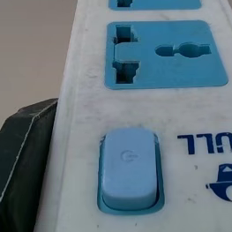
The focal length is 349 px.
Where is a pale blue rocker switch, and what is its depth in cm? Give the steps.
Position in the image: (128, 168)
Edges: (130, 127), (130, 213)
Span in pixels = 213 − 127 = 86 px
Physical span ≈ 1.7 cm
Distance = focal length × physical span ÷ span in pixels = 349 × 1.7 ÷ 86 = 6.9 cm
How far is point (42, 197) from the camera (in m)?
0.068
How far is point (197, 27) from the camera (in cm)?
11.0
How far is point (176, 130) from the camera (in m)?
0.078
